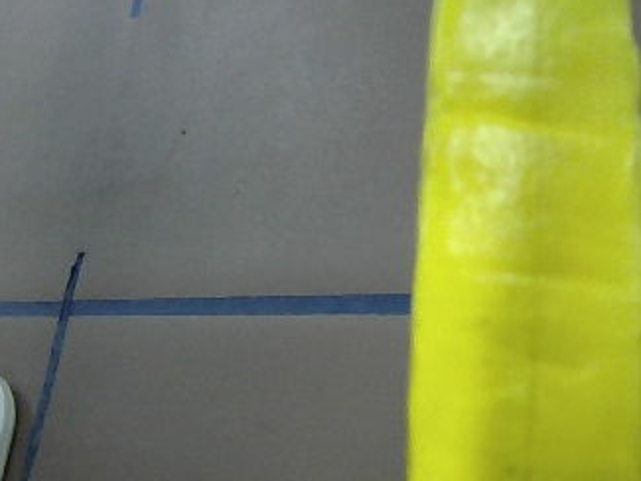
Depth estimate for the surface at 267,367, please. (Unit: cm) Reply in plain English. Relative to the camera, the surface at 267,367 sits at a depth of 47.2 cm.
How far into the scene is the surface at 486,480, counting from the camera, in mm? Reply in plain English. Seen from the camera, the surface at 486,480 lies at a depth of 118 mm.
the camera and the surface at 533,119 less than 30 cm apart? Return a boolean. True
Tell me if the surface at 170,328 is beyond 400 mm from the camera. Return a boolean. True
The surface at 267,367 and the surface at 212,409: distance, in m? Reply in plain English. The distance of the surface at 267,367 from the surface at 212,409 is about 0.041 m.
